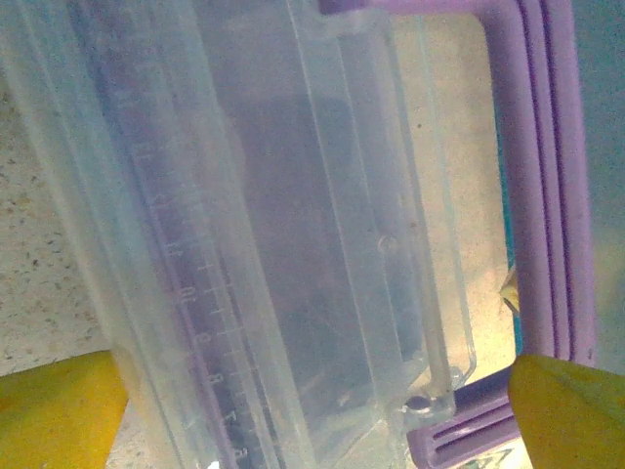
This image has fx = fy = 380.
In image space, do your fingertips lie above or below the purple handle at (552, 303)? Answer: below
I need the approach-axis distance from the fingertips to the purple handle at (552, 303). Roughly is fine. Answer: 6 cm
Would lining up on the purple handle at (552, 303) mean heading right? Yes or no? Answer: yes
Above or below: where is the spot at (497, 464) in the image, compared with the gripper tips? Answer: below
